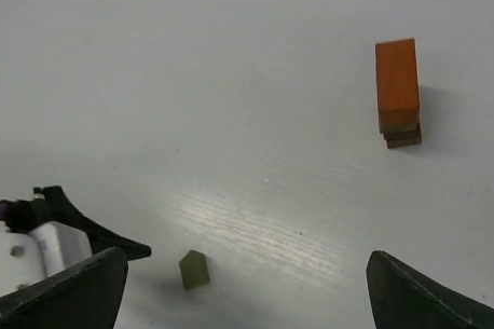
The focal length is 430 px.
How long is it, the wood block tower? 8.9 cm
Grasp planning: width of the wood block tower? 3.0 cm
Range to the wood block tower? 31.8 cm
